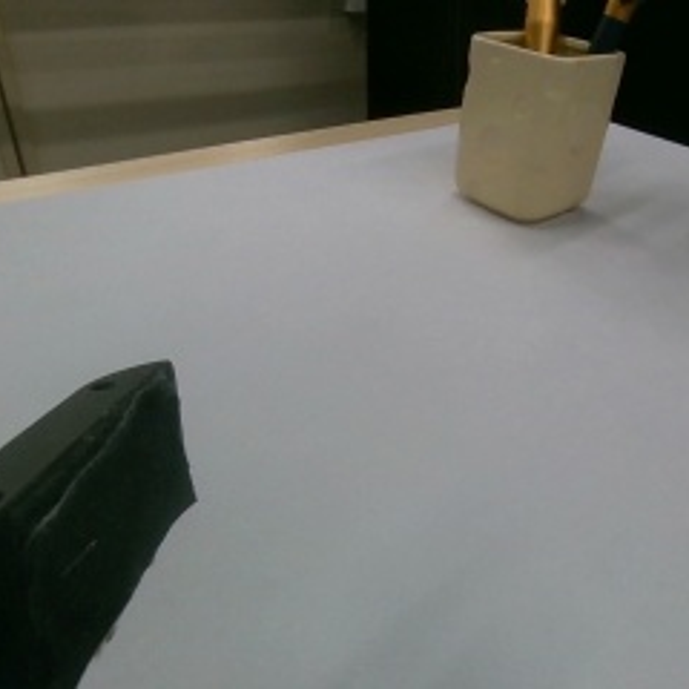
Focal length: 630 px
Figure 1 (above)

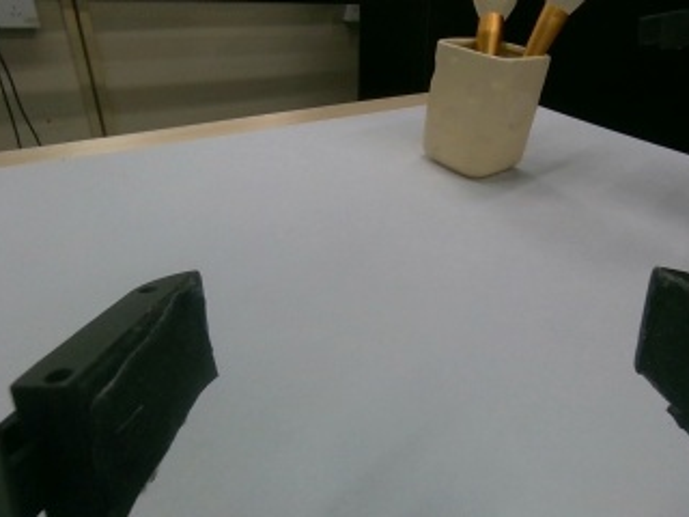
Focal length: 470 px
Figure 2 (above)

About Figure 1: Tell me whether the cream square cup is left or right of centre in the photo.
Right.
